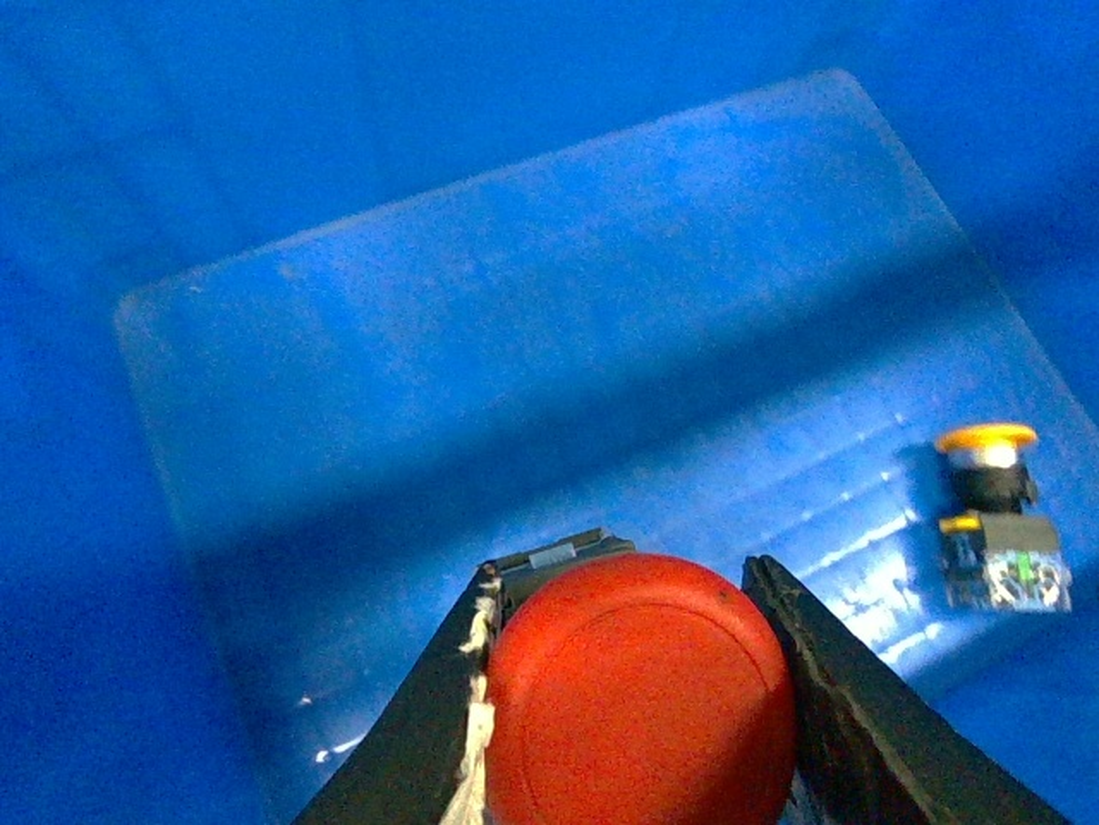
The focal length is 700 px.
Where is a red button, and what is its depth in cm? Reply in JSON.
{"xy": [643, 691], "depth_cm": 7.5}
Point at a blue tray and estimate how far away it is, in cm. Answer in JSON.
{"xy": [696, 330], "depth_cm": 32.8}
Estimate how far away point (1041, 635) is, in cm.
27.6
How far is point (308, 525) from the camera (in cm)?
27.9
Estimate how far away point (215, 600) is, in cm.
26.5
